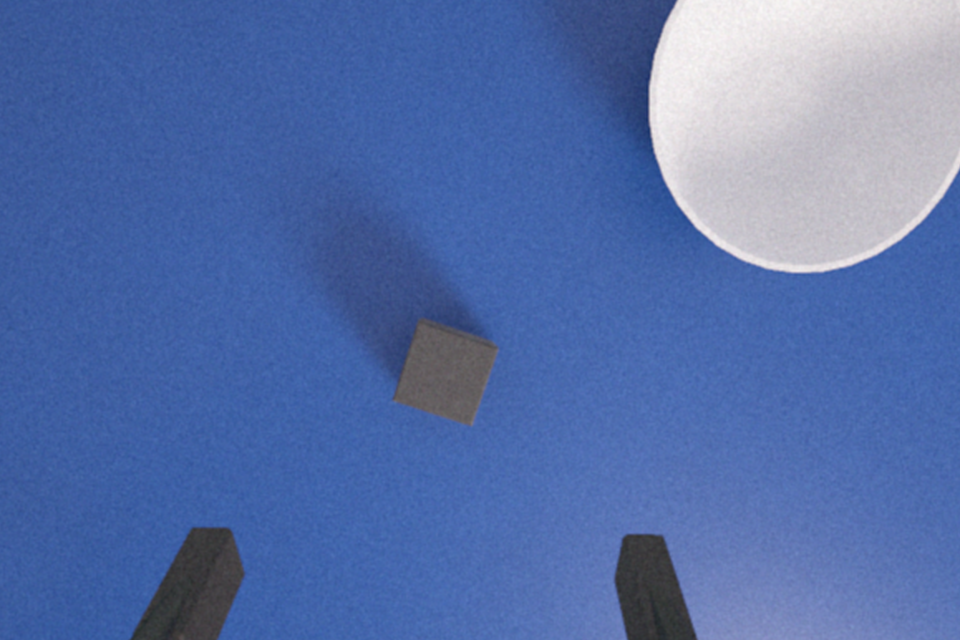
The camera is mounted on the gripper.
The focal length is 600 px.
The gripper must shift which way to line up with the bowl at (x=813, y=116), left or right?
Right.
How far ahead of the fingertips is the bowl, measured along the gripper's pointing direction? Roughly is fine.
~25 cm.
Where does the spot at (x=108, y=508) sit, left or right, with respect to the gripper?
Left.
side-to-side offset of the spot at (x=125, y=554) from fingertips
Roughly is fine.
19 cm left.
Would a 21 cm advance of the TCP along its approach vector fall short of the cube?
No.
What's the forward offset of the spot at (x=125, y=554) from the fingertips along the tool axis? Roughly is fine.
~14 cm.
